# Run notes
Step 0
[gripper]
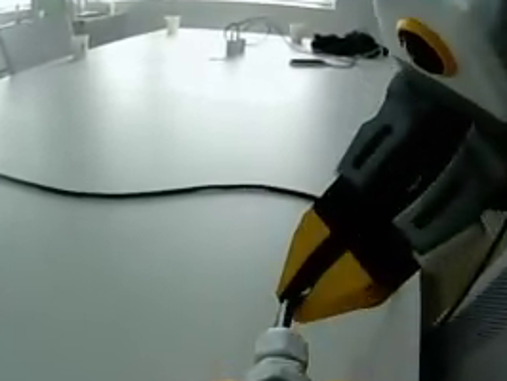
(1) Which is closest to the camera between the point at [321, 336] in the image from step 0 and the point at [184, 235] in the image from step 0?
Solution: the point at [321, 336] in the image from step 0
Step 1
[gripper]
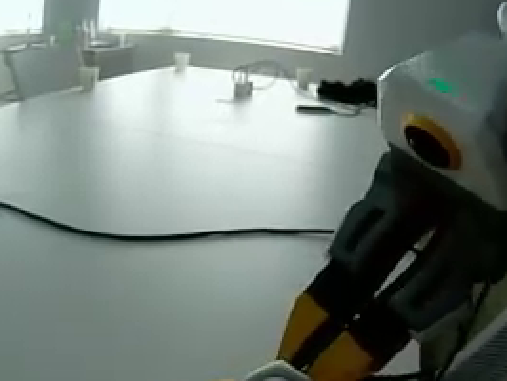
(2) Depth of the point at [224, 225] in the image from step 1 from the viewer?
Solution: approximately 553 millimeters
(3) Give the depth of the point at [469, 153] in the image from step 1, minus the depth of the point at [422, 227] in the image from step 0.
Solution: -28 millimeters
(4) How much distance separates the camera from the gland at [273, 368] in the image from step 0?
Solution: approximately 115 millimeters
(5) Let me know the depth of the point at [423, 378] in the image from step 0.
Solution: approximately 304 millimeters
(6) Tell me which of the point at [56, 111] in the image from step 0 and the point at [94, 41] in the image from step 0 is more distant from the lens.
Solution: the point at [94, 41] in the image from step 0
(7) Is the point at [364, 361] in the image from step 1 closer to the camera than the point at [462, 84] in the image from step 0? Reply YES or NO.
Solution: NO
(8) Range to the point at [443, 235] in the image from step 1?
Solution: approximately 175 millimeters
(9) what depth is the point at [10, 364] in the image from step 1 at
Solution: approximately 282 millimeters
